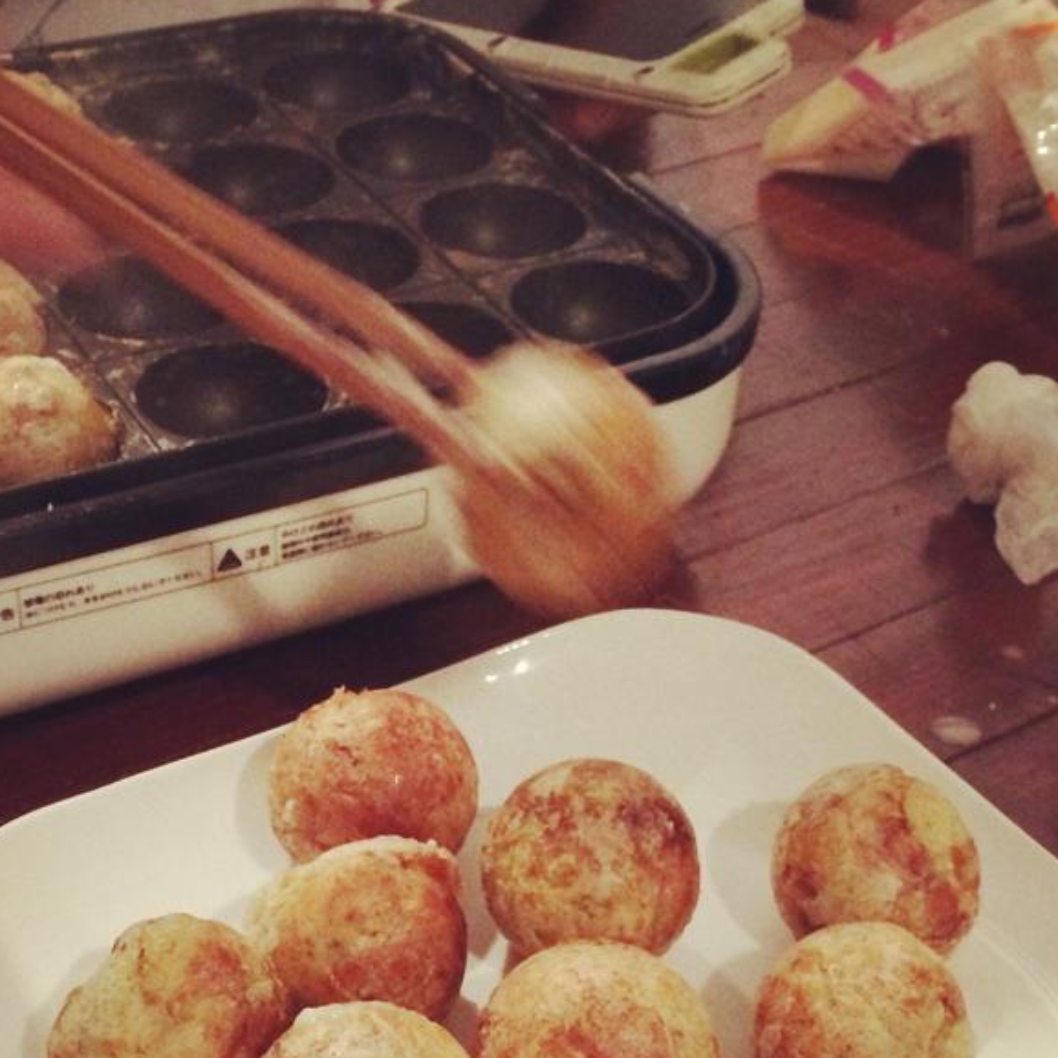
What depth does the camera see the phone screen located at <581, 8> at (mm)? Return JSON.

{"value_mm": 664}

Is the smartphone located at <614, 24> nearer the camera than the warning label located at <185, 568>, or is it the reverse? Return JSON.

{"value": "warning label"}

